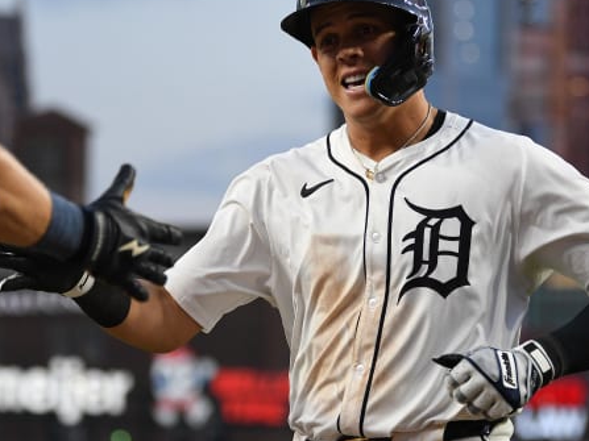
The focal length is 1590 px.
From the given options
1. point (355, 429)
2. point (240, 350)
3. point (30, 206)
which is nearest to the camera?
point (30, 206)

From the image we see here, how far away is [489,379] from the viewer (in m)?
4.42

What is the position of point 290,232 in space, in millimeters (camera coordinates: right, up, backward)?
(-13, -39, -5177)

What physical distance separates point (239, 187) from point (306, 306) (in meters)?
0.51

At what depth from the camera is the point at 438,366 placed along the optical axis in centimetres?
485

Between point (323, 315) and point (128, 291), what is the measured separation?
32.0 inches

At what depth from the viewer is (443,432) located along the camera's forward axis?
482 cm

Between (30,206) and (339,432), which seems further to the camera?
(339,432)

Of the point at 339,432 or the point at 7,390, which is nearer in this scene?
the point at 339,432

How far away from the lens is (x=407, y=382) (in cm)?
485

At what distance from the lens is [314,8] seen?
17.0 ft

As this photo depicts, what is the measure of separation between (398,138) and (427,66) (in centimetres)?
25

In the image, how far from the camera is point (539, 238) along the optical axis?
4.97 meters

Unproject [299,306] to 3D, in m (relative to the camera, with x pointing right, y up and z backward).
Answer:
(0.02, -0.28, -5.17)

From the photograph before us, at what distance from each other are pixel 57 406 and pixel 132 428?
337 cm

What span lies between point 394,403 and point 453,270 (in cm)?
45

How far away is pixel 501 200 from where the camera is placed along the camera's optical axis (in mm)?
4966

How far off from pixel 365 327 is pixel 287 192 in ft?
1.92

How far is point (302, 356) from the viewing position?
16.8 feet

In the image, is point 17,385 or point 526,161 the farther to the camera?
point 17,385

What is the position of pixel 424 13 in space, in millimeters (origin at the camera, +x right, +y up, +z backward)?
(427, 678, -5194)

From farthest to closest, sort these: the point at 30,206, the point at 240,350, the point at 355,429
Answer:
the point at 240,350 → the point at 355,429 → the point at 30,206

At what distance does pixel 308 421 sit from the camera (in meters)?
4.99
